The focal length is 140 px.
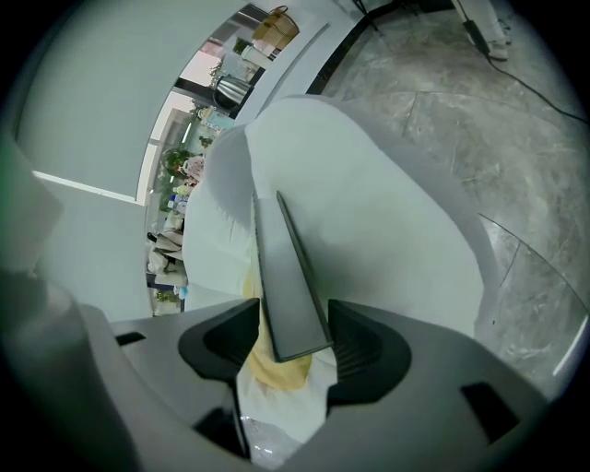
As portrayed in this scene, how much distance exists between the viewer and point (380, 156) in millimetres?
86

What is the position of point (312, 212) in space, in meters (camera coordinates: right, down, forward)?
(0.017, -0.020, 0.131)

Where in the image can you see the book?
(286, 276)

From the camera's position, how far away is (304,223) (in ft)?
0.45

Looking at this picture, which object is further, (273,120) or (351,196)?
(273,120)

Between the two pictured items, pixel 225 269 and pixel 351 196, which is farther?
pixel 225 269

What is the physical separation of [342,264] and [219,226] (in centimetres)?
41.2

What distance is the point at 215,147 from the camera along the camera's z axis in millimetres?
273

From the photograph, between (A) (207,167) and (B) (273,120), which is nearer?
(B) (273,120)

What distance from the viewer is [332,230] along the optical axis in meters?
0.12

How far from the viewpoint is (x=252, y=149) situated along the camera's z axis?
21.0cm

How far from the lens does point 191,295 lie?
491 mm

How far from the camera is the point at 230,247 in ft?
1.41

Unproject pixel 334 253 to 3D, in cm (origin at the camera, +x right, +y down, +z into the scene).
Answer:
(3.2, 1.7, 11.2)

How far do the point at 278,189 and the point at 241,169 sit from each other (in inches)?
5.85

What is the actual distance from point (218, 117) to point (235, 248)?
701 millimetres

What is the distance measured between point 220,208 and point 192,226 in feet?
0.59

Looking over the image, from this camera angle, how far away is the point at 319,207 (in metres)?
0.13
